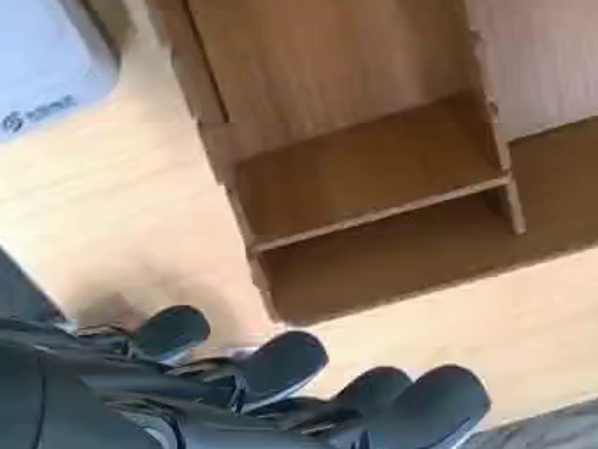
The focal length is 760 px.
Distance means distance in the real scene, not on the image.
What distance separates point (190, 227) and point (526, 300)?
24.5 cm

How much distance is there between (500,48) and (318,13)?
2.88 inches

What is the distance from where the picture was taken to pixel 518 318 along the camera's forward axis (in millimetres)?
545

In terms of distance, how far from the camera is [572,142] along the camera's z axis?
30.2 centimetres

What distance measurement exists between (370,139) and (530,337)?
0.324 m

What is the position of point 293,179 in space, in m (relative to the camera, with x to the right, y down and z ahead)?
(-0.002, -0.018, 0.296)

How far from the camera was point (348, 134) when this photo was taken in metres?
0.304

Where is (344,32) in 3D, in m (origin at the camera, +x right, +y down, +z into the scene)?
(0.017, -0.074, 0.289)

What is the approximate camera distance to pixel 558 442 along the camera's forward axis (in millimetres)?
913

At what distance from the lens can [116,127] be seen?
1.233 ft

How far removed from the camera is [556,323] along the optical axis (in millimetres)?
557

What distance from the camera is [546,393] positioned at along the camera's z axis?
2.064ft

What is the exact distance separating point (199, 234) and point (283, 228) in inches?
6.62

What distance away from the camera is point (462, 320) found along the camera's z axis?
1.759ft

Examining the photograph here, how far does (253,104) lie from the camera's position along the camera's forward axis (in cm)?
30.2

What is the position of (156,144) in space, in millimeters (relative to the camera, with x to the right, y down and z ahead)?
(-73, -41, 388)

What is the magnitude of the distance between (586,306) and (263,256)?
0.332 m

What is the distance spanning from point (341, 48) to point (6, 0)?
0.133m
